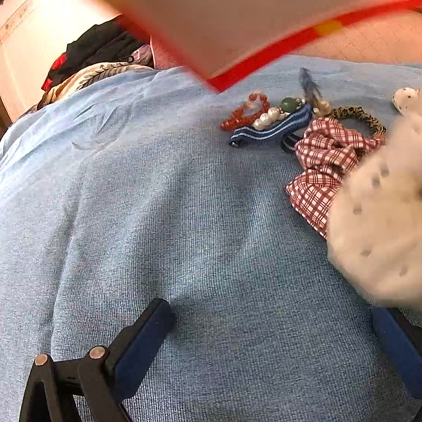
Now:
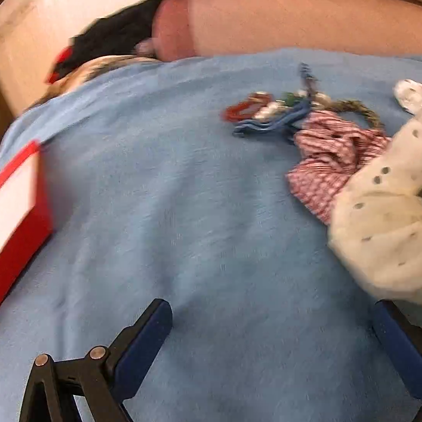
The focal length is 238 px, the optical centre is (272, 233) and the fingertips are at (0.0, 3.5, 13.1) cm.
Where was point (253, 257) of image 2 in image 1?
[249, 271]
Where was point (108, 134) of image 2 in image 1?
[101, 142]
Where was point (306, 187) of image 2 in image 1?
[307, 201]
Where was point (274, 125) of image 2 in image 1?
[274, 133]
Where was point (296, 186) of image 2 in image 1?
[298, 200]
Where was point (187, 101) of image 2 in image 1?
[183, 109]
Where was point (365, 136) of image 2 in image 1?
[369, 145]
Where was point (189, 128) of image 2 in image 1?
[184, 136]
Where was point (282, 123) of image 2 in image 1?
[281, 132]
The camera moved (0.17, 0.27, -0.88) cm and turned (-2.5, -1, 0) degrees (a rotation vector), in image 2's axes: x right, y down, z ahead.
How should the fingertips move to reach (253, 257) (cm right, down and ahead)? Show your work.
Match in image 1: (249, 271)
Lens distortion: small
Without the rotation = (249, 271) rotated by (2.5, 1, 0) degrees = (253, 260)
Disparity in y = 260 - 257 = 3 px, too small to triangulate
Depth: about 12.5 cm
Right of the camera = (x - centre x) * depth / focal length = (253 - 272) * 12.5 / 238 = -1.0 cm
Down from the camera = (y - centre y) * depth / focal length = (257 - 233) * 12.5 / 238 = 1.3 cm
From the fingertips = (right, down, depth) - fingertips = (-1.0, 1.3, 12.5) - (0.0, 3.5, 13.1) = (-1.0, -2.2, -0.6) cm
Is that point where the fingertips would close? no
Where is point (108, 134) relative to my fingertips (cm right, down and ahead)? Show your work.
Match in image 1: (101, 142)
Lens distortion: too large to triangulate
Depth: about 20.7 cm
Right of the camera: about -19.0 cm
Down from the camera: about -11.4 cm
From the fingertips = (right, down, depth) - fingertips = (-19.0, -11.4, 20.7) - (0.0, 3.5, 13.1) = (-19.0, -14.9, 7.6) cm
Is that point where the fingertips would close? no
